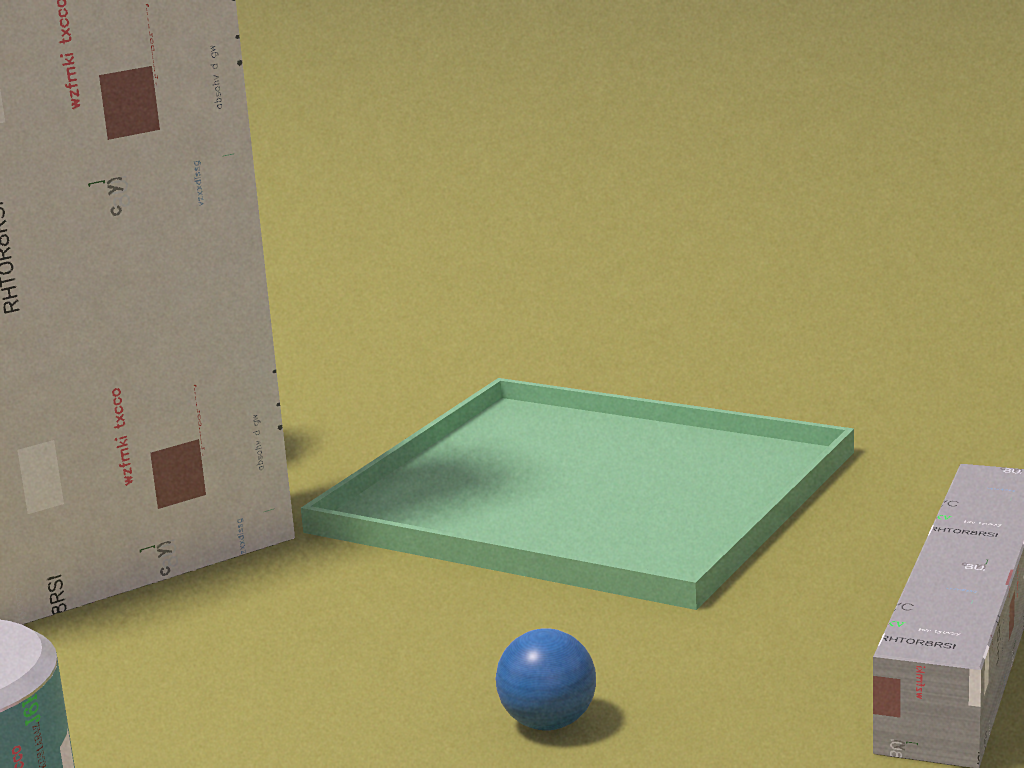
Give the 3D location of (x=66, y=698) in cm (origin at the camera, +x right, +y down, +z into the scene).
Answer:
(-18.8, 13.3, 84.7)

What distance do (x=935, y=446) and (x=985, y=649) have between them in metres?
0.304

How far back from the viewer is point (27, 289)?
87.2cm

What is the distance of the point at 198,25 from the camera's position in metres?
0.884

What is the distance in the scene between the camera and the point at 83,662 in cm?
87.6

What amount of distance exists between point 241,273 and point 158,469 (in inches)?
3.88

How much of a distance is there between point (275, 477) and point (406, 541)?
0.233 feet

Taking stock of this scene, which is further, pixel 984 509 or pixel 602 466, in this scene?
pixel 602 466

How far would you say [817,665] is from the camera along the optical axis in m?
0.833

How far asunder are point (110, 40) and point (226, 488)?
8.66 inches

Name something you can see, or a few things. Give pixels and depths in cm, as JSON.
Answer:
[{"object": "ball", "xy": [546, 679], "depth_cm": 77.6}]

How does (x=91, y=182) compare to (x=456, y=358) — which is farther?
(x=456, y=358)

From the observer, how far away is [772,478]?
1.009 m

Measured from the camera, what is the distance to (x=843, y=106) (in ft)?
5.795

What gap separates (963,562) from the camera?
0.818 meters

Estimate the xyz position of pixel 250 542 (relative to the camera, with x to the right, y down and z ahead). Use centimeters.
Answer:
(-12.6, 7.6, 96.9)

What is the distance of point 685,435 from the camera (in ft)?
3.508

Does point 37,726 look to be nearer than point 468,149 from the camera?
Yes
